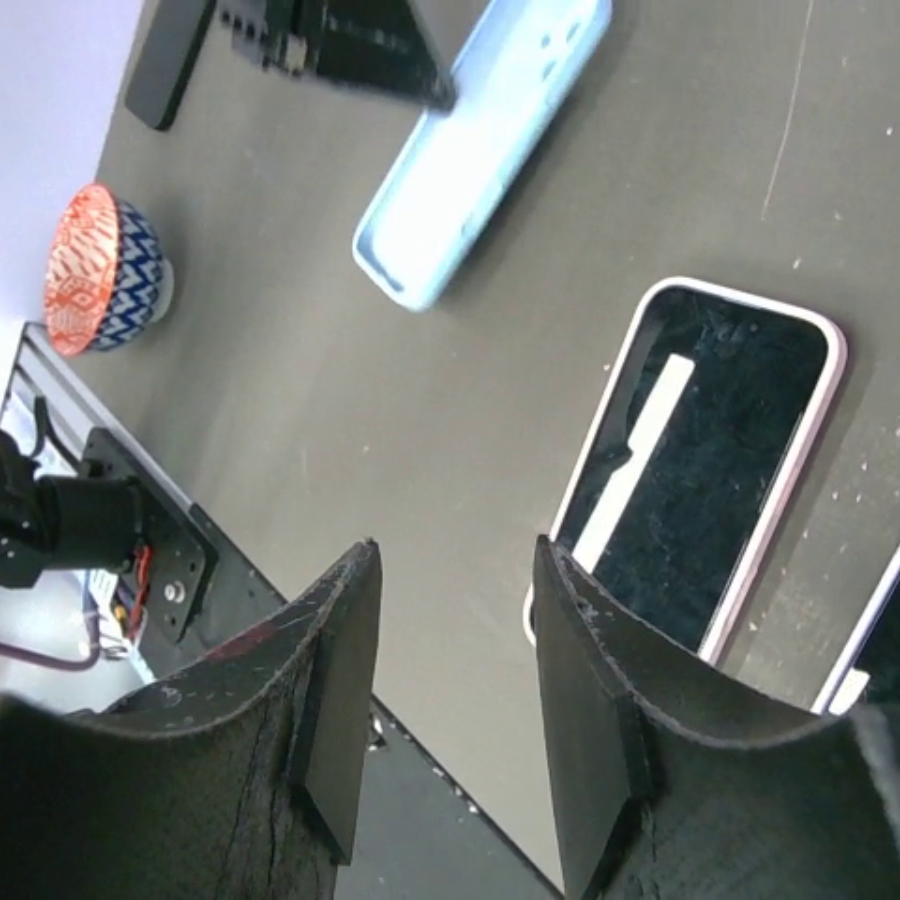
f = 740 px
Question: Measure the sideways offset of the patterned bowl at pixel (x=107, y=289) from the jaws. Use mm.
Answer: left 230 millimetres

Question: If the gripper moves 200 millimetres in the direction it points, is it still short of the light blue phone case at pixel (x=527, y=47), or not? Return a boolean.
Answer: true

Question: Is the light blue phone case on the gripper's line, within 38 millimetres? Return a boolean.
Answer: true

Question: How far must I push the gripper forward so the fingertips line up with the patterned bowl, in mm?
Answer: about 301 millimetres

